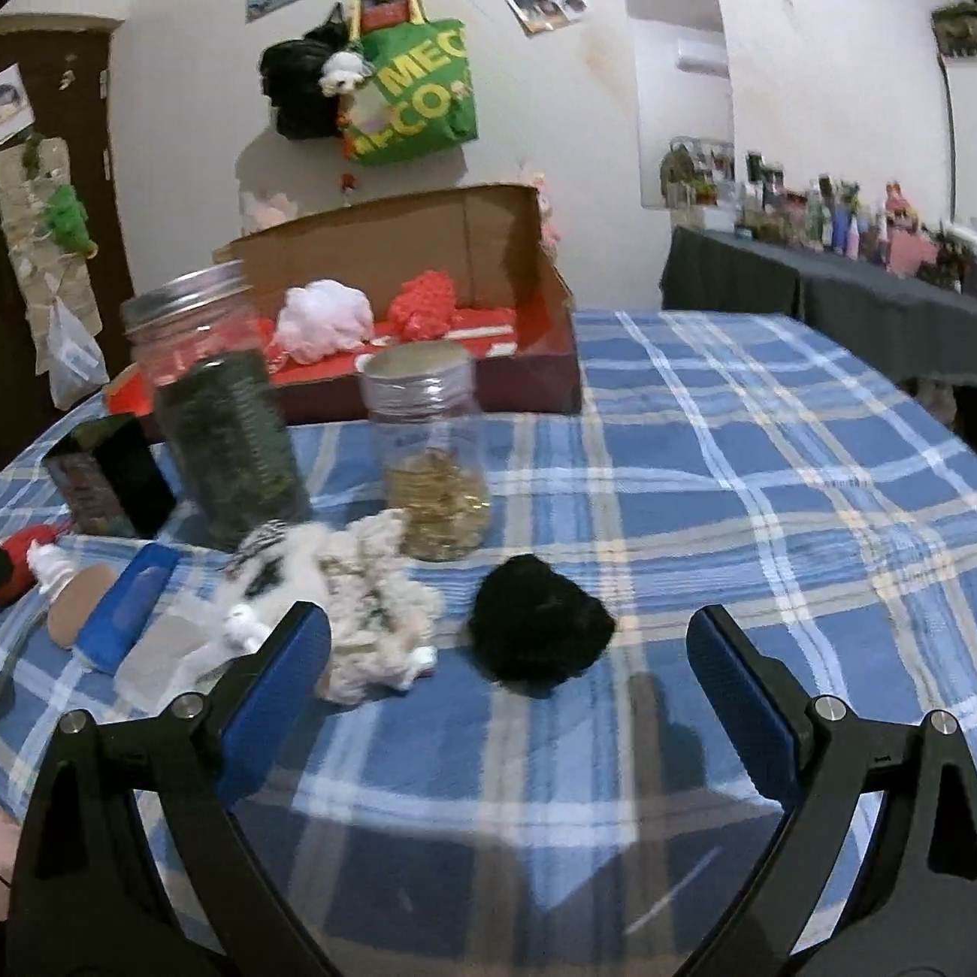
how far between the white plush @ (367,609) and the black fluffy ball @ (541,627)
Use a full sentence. The vector from the white plush @ (367,609) to the black fluffy ball @ (541,627) has a length of 64 millimetres.
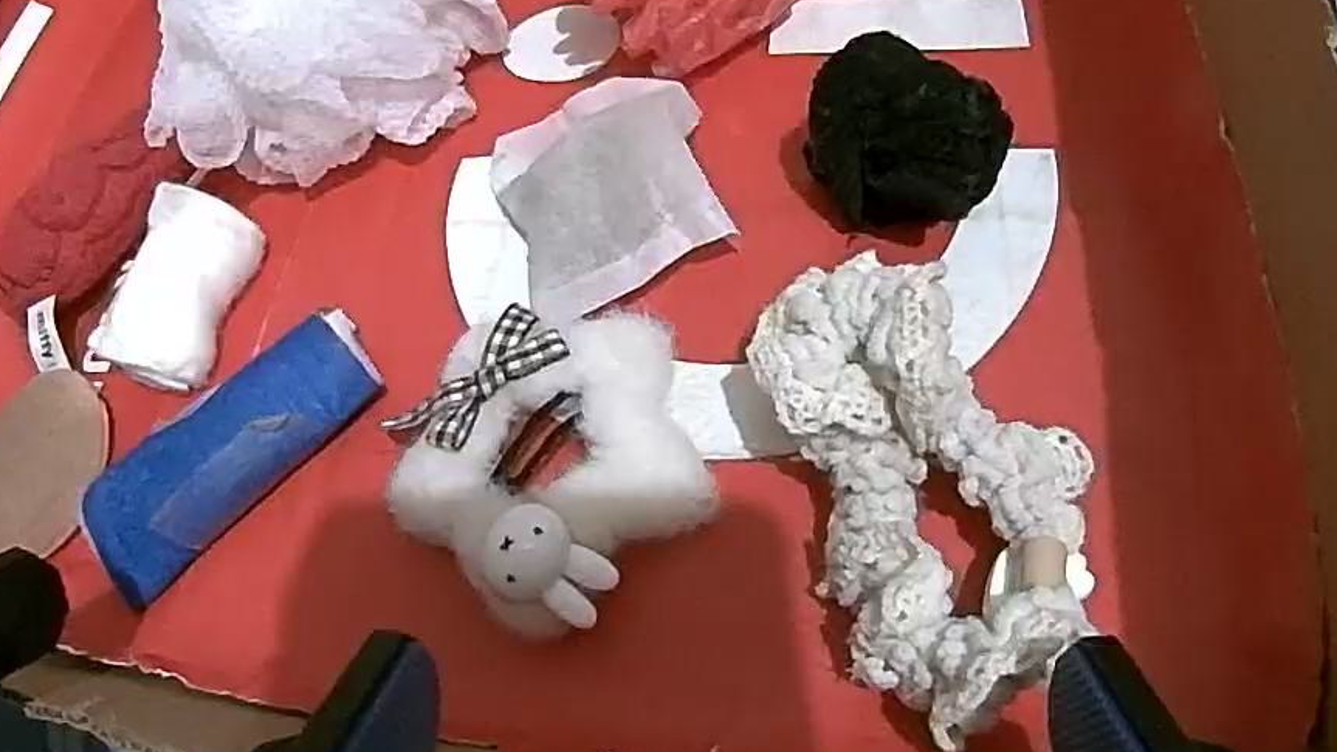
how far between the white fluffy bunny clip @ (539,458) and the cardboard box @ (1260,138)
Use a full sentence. The vector from the white fluffy bunny clip @ (539,458) to the cardboard box @ (1260,138) has a length of 140 millimetres.
